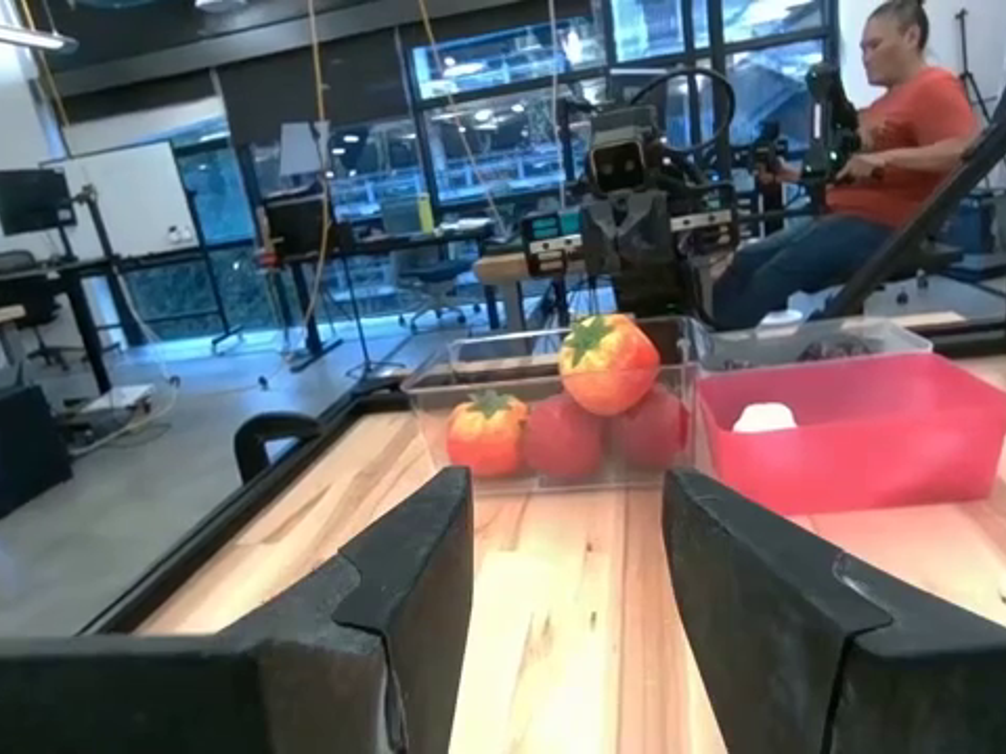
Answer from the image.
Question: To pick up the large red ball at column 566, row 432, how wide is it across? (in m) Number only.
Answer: 0.060

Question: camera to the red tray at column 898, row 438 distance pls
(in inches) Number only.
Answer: 16.9

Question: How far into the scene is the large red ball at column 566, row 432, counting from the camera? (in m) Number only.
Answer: 0.525

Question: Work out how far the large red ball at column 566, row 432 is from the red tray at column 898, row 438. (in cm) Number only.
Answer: 22.4

